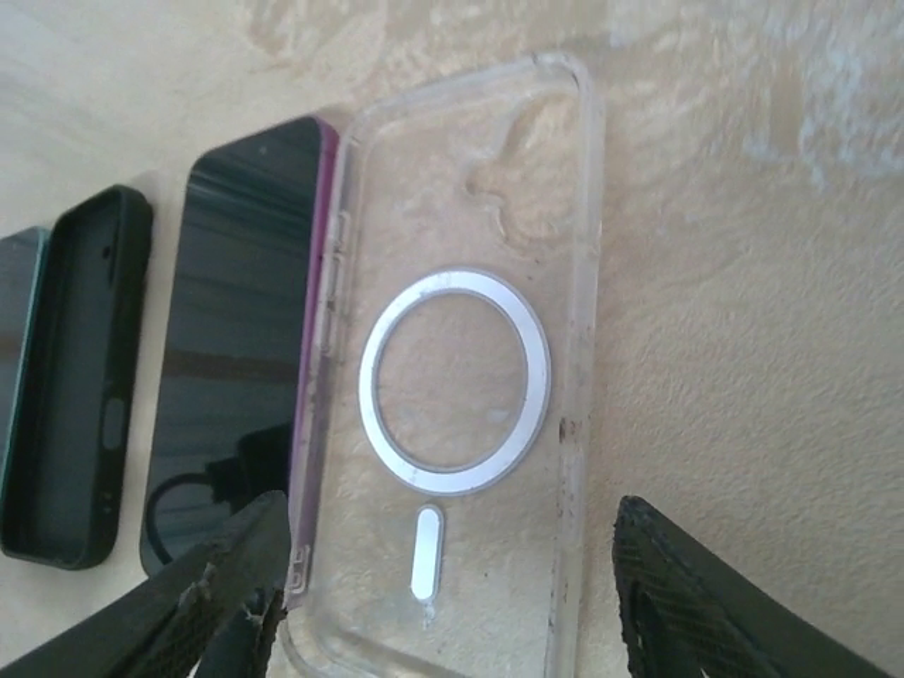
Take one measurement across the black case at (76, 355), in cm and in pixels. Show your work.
Real size ≈ 15.3 cm
Opposite edges: (51, 566), (95, 197)
Apparent size = √((95 − 51)² + (566 − 197)²) = 372 px
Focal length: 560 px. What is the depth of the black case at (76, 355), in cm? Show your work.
Distance from the camera = focal length × real size ÷ apparent size = 560 × 15.3 ÷ 372 = 23.0 cm
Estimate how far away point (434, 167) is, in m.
0.155
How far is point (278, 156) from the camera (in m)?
0.178
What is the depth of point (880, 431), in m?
0.093
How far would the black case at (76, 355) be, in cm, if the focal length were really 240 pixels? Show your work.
Distance from the camera = focal length × real size ÷ apparent size = 240 × 15.3 ÷ 372 = 9.9 cm
